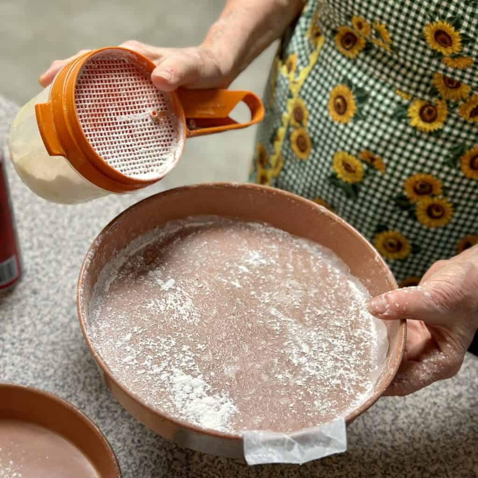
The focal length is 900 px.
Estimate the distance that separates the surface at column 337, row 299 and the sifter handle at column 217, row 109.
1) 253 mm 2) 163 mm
2

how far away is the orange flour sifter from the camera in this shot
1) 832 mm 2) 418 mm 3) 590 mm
3

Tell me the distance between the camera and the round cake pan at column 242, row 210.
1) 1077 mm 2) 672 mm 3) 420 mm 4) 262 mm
2

